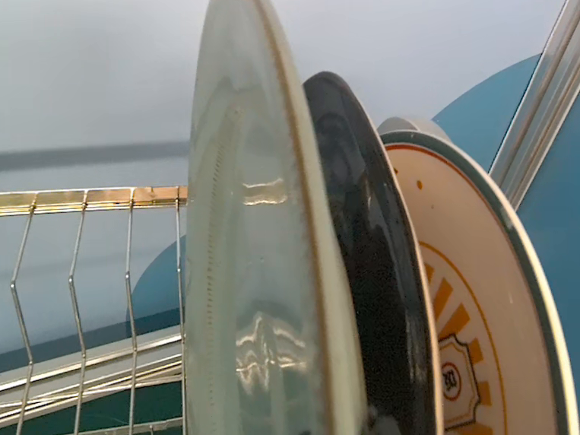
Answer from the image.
The camera is separated from the surface at (421,136) by 18.3 cm.
The surface at (553,383) appears at a camera distance of 13.2 cm.
The z-distance from the camera to the surface at (517,115) is 52.4 cm.
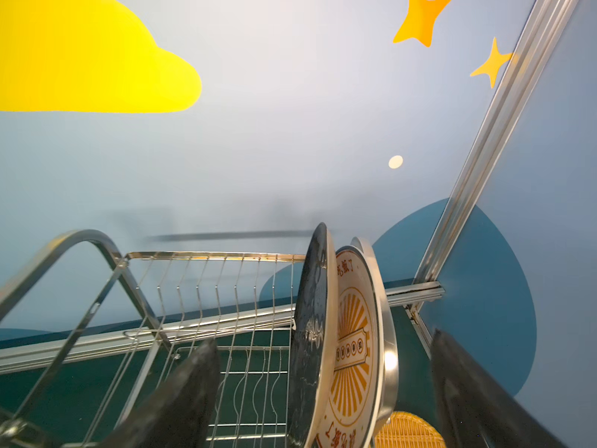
The camera is separated from the surface at (525,104) by 35.8 cm.
The surface at (118,134) appears at a camera distance of 33.6 cm.
The z-distance from the camera to the surface at (445,335) is 8.9 cm.
